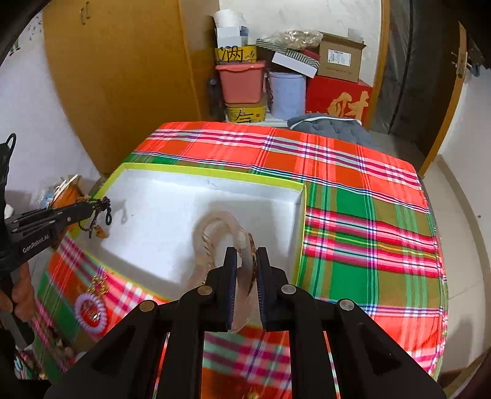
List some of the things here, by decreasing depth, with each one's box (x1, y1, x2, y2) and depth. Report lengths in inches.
yellow box: [225, 95, 266, 123]; 33.1 in
red box: [306, 75, 372, 124]; 32.4 in
light blue bucket: [269, 72, 306, 120]; 30.5 in
pink plastic bin: [216, 61, 265, 104]; 28.9 in
gray cushion: [287, 113, 380, 150]; 28.0 in
yellow box: [215, 45, 257, 64]; 25.5 in
white shallow box: [73, 163, 306, 300]; 9.1 in

